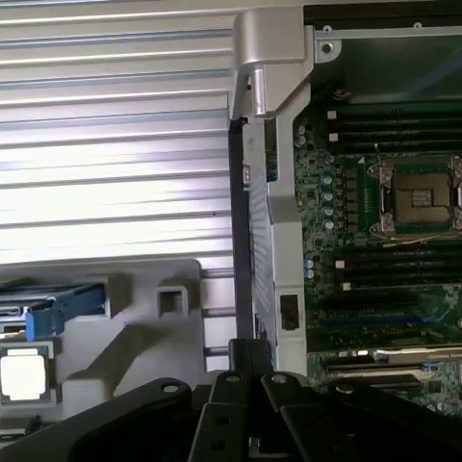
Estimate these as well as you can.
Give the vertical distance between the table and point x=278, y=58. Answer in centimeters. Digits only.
16.4

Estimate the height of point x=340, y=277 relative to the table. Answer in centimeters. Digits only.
2.4

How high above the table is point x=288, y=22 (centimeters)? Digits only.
16.5

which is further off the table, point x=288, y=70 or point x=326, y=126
point x=288, y=70

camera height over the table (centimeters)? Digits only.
37.2

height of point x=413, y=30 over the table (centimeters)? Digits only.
16.2

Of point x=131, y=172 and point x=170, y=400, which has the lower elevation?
point x=131, y=172

